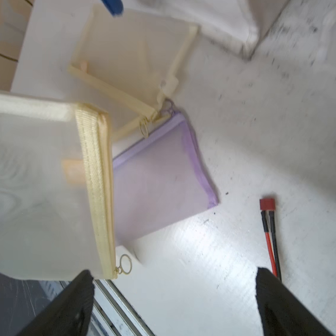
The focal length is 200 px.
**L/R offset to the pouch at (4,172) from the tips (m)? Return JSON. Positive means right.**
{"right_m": -0.109}

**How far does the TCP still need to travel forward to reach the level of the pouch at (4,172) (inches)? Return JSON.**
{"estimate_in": 2.0}

